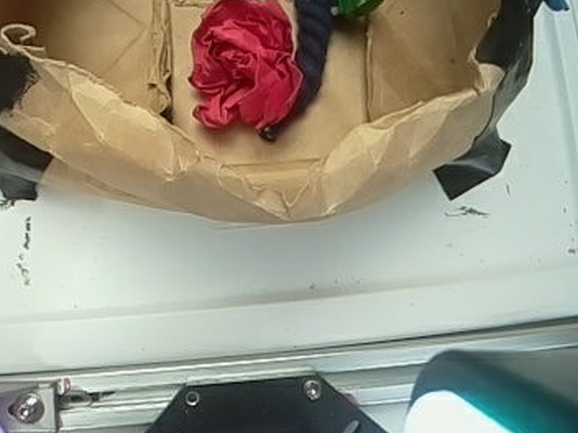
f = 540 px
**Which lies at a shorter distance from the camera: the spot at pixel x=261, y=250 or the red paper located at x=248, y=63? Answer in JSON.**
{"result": "red paper located at x=248, y=63"}

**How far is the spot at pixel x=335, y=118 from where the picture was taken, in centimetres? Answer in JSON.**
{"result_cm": 29.0}

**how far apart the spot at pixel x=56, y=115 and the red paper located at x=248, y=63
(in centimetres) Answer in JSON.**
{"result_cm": 9.9}

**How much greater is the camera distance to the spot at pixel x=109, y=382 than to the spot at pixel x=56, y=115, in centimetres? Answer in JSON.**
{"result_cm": 10.9}

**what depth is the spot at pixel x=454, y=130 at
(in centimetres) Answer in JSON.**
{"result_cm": 18.7}

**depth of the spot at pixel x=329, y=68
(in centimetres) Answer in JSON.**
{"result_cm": 29.3}

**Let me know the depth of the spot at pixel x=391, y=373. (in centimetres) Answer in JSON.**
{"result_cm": 29.3}

